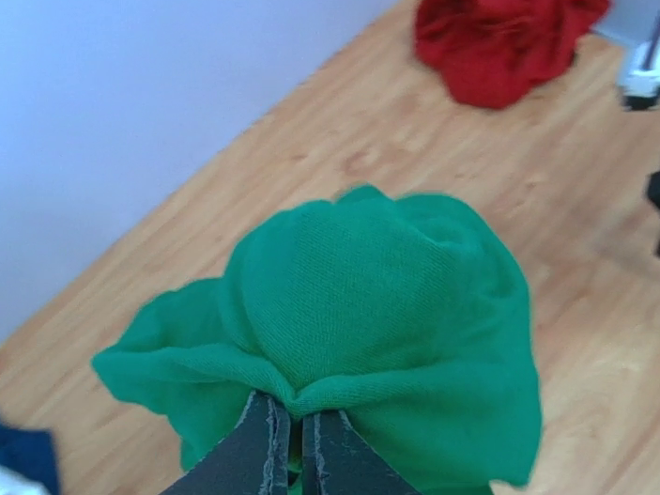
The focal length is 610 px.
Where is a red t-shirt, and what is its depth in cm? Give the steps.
Pixel: (510, 27)
Edges: (413, 40), (578, 40)
Apparent size = 578 - 413 = 165 px
True size ~ 20.5 cm
Distance from the camera = focal length * true size / apparent size = 610 * 20.5 / 165 = 75.8 cm
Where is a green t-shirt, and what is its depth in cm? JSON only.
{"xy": [382, 309], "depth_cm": 12.9}
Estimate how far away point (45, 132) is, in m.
0.578
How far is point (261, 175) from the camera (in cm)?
76.1
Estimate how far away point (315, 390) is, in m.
0.122
